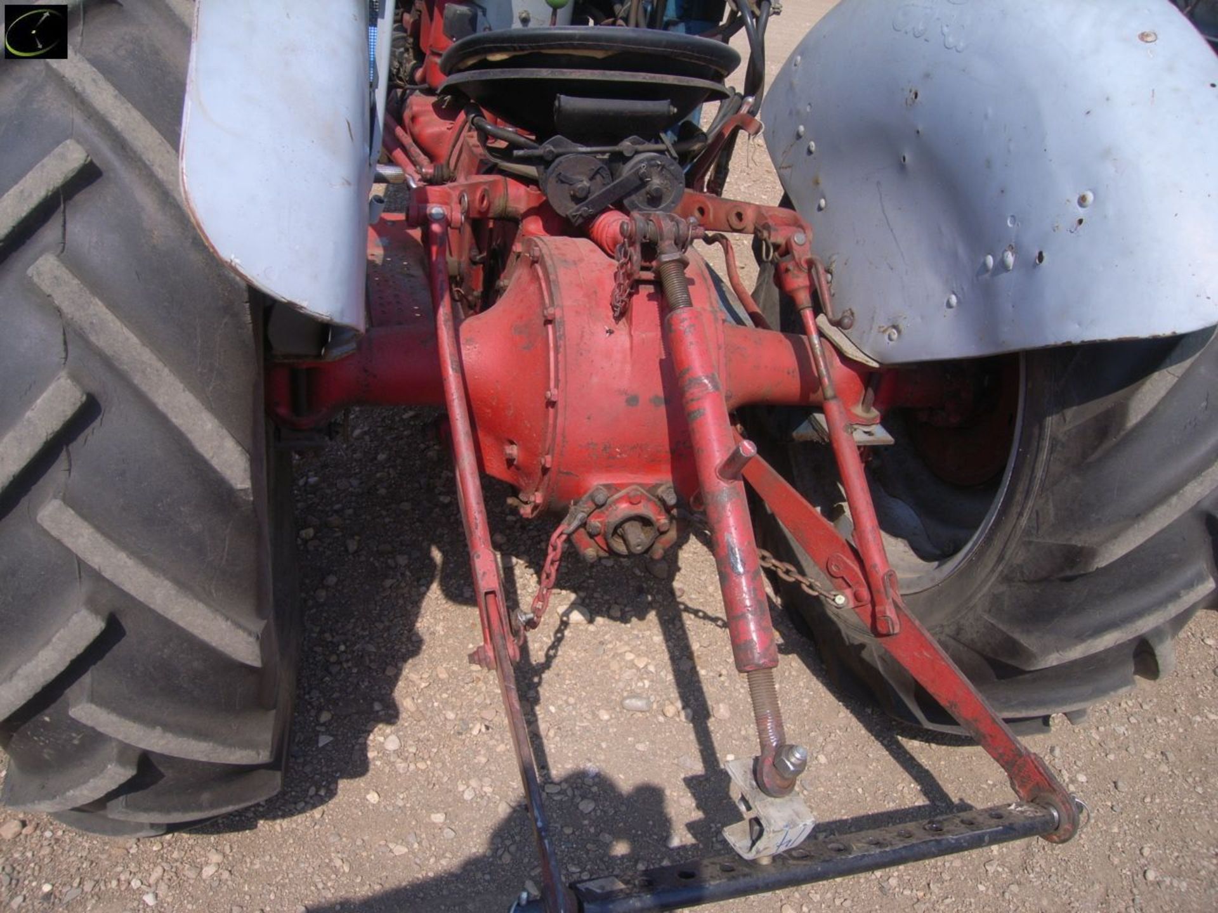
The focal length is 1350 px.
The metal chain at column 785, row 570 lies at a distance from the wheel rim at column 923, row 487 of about 58 cm.
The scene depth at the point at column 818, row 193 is 251 cm.
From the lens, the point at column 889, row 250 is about 233 cm away.
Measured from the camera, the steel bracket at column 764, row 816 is 186 cm away.
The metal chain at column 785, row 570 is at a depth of 220 cm.
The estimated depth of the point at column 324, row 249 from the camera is 175 cm.
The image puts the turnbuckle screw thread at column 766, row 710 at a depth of 192 cm.
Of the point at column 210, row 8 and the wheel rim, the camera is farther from the wheel rim.
